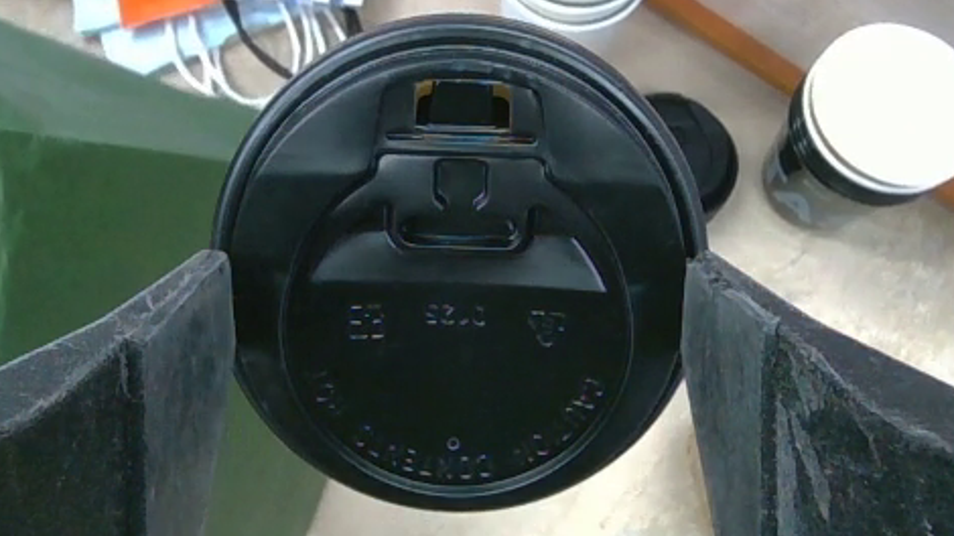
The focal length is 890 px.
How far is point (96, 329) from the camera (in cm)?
10.7
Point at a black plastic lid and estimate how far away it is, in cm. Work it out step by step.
Pixel: (459, 258)
Edges: (411, 507), (499, 19)
Apparent span = √((499 - 411)² + (507 - 19)²) = 496 px
Real span ≈ 8.5 cm
Depth = focal length × real span / apparent span = 890 × 8.5 / 496 = 15.3 cm
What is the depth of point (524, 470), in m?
0.152
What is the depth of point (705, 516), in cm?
49.6
